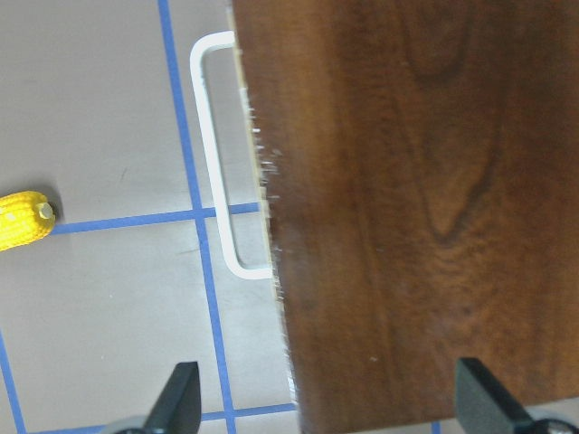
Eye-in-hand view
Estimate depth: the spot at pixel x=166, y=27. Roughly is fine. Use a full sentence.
The distance from the camera to the spot at pixel x=166, y=27 comes out to 41 centimeters.
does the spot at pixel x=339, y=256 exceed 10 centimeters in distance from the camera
yes
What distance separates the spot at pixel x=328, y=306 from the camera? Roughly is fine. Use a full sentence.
The spot at pixel x=328, y=306 appears at a camera distance of 25 centimeters.
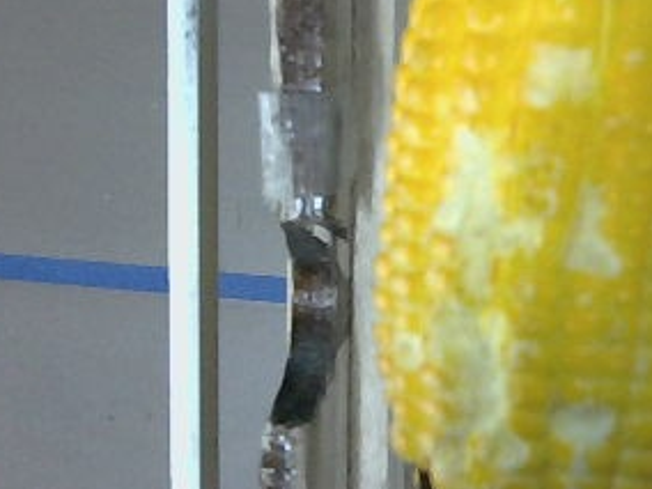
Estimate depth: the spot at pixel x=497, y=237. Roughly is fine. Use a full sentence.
The distance from the camera to the spot at pixel x=497, y=237 comes out to 12 centimeters.
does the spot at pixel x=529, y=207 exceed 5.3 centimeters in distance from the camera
yes
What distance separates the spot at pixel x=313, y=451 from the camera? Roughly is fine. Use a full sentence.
The spot at pixel x=313, y=451 appears at a camera distance of 22 centimeters.
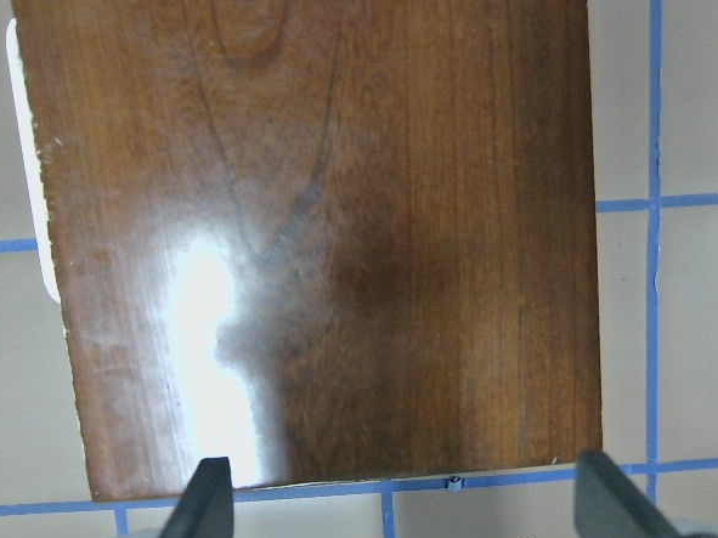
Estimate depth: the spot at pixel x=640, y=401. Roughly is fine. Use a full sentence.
The distance from the camera to the spot at pixel x=640, y=401 comes out to 51 centimeters.
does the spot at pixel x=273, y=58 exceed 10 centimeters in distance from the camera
yes
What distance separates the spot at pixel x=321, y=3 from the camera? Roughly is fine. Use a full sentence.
The spot at pixel x=321, y=3 appears at a camera distance of 25 centimeters.
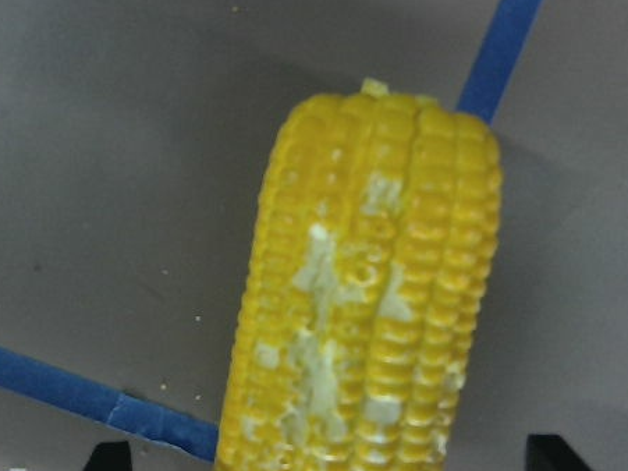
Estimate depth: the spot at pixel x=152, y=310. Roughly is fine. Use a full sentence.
The distance from the camera to the spot at pixel x=152, y=310 comes out to 17 centimeters.
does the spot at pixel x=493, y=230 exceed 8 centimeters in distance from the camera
yes
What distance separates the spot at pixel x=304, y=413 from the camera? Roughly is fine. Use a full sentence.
The spot at pixel x=304, y=413 appears at a camera distance of 13 centimeters.
